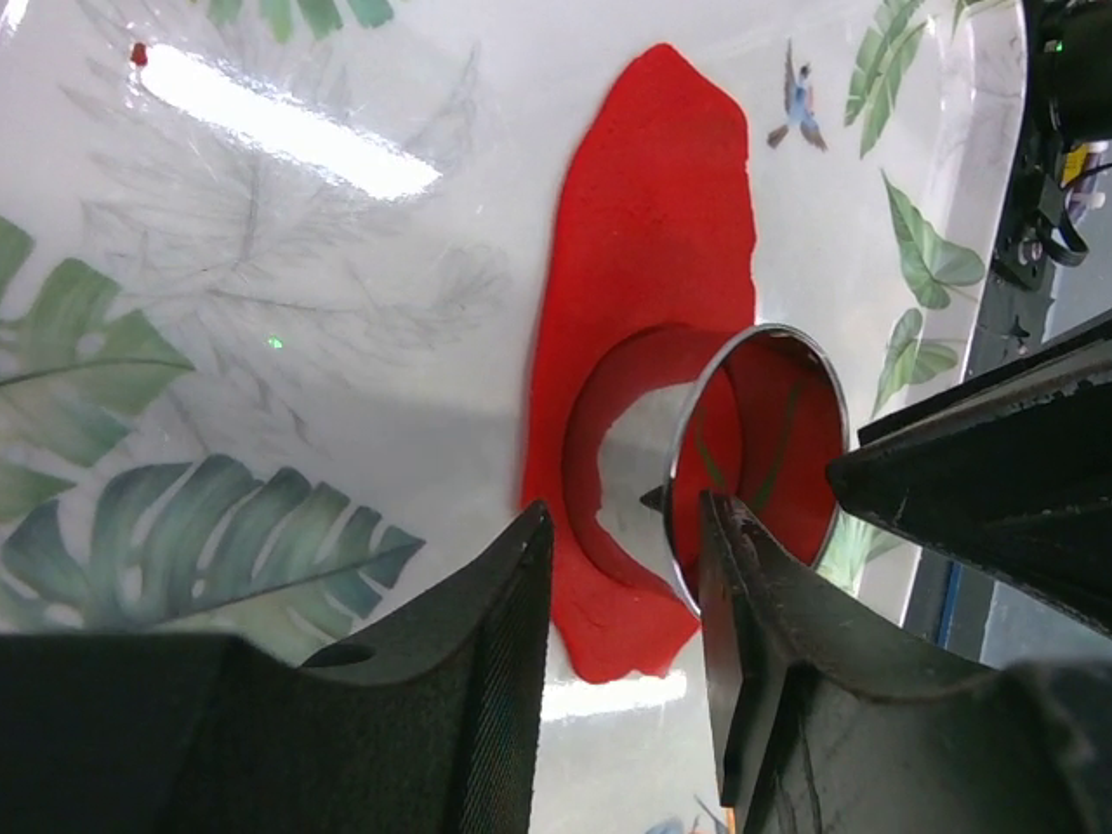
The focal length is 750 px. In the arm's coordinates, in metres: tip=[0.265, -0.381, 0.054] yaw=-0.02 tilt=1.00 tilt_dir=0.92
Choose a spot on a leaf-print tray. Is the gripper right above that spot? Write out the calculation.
Leaf-print tray: pixel (221, 190)
Where the gripper would land: (543, 489)
Gap right in the picture ≈ -0.064 m
Gap up in the picture ≈ 0.059 m
Picture right, in the arm's axes = (cos(yaw), sin(yaw)) = (cos(-0.02), sin(-0.02)) = (1.000, -0.020)
Picture up, in the arm's axes = (-sin(yaw), cos(yaw)) = (0.020, 1.000)
Move = gap right × picture right + gap up × picture up = -0.064 × (1.000, -0.020) + 0.059 × (0.020, 1.000) = (-0.063, 0.060) m
Goal = tip + move = (0.265, -0.381) + (-0.063, 0.060) = (0.202, -0.321) m
Length of the move = √((-0.063)² + 0.060²) = 0.087 m
Lined up (within 0.02 m)? 0.087 ≥ 0.02, so no
